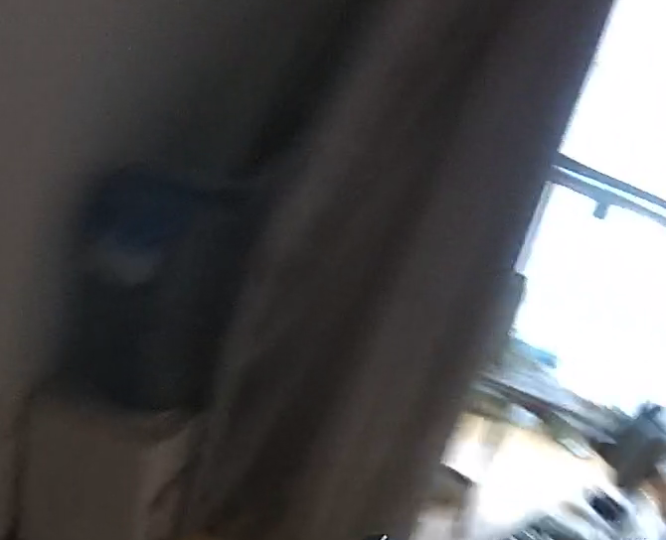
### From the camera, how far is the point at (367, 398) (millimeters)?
That's 1288mm.

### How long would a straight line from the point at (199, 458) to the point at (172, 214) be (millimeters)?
The distance is about 455mm.

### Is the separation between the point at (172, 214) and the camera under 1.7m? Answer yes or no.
Yes

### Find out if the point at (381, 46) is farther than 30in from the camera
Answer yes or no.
Yes

